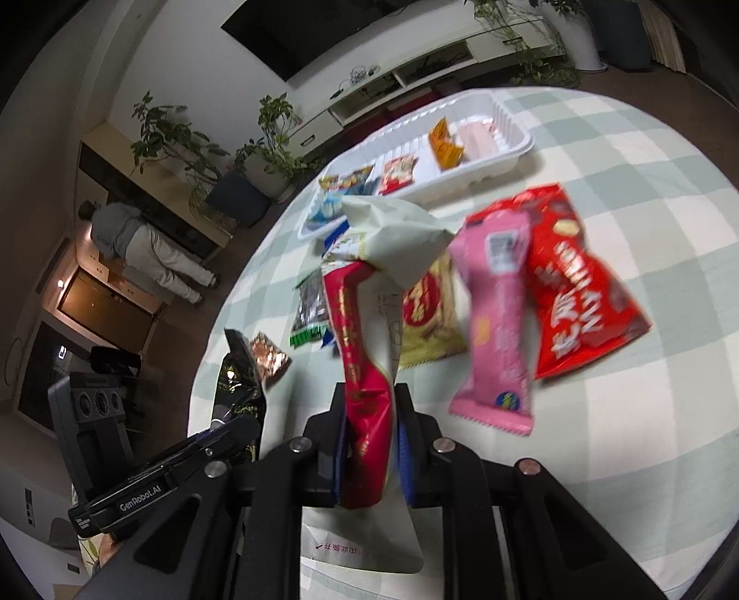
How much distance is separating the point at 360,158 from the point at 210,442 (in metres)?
0.405

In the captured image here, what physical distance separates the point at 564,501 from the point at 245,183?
95.92 inches

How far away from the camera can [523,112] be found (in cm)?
23.8

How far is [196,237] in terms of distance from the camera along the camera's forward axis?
260.3 centimetres

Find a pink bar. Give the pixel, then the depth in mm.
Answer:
(497, 323), 114 mm

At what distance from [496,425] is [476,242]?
9.2 centimetres

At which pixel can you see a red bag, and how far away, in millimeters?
(582, 286), 98 millimeters

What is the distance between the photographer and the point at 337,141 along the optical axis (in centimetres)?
174.1

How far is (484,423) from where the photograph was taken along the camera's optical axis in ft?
0.441

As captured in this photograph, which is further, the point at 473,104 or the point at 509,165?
the point at 473,104

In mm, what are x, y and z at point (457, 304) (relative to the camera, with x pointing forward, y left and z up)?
(180, -57, 9)

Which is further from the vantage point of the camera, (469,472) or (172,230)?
(172,230)

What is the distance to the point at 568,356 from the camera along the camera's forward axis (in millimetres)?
111

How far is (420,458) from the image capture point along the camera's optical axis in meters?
0.073

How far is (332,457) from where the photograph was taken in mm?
74

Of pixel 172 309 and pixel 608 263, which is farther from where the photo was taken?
pixel 172 309

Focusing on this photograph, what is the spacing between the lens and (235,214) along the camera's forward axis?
216.6 cm

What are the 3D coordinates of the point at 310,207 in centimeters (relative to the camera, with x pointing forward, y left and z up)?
(31.7, 7.2, 13.3)

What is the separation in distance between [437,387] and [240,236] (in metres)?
2.750
